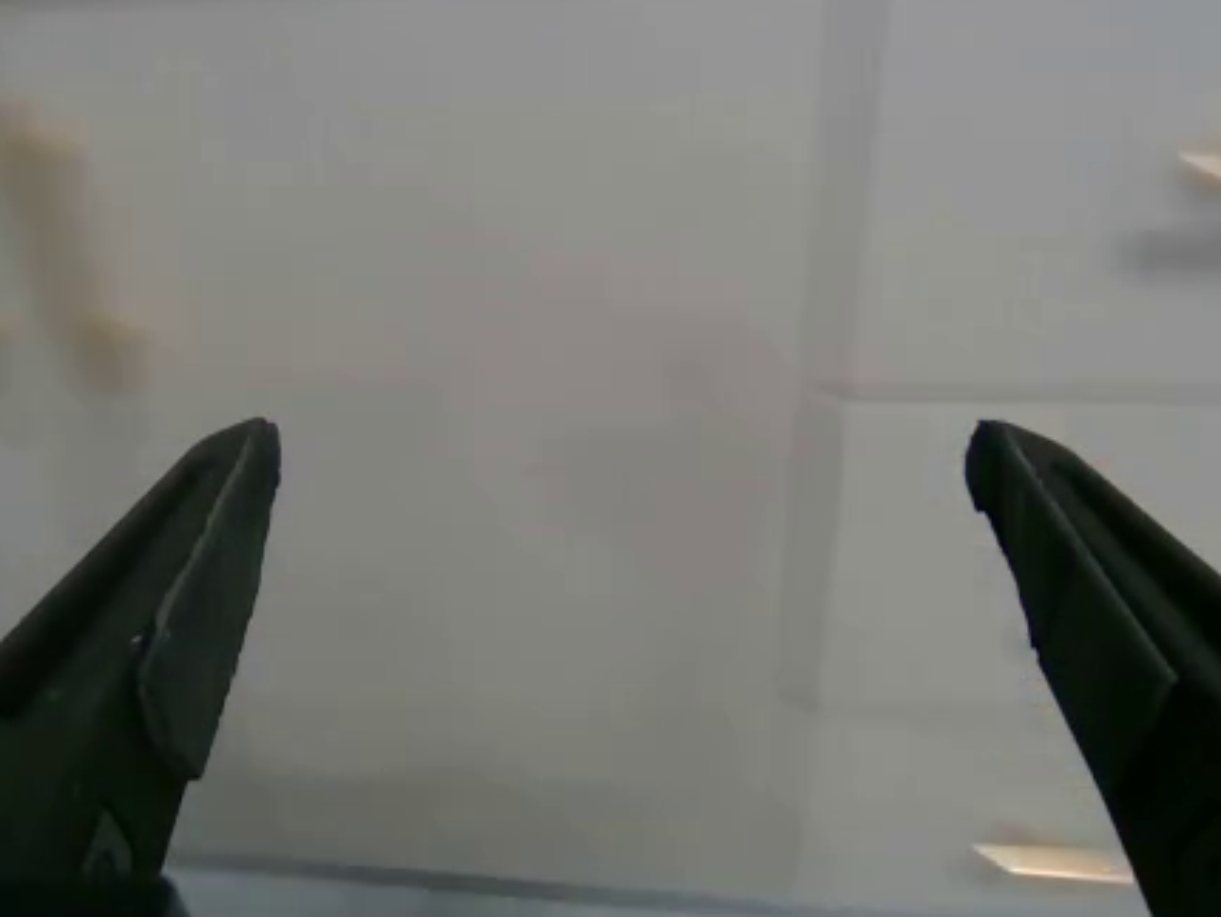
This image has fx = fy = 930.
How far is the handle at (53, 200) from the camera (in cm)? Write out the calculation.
Real span ≈ 13.1 cm
Edge pixels: (23, 108), (109, 370)
Span in pixels = √((109 - 23)² + (370 - 108)²) = 276 px
Depth = focal length × real span / span in pixels = 930 × 13.1 / 276 = 44.1 cm
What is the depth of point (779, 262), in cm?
39.5
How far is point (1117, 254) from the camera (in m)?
0.37
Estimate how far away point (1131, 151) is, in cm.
35.1
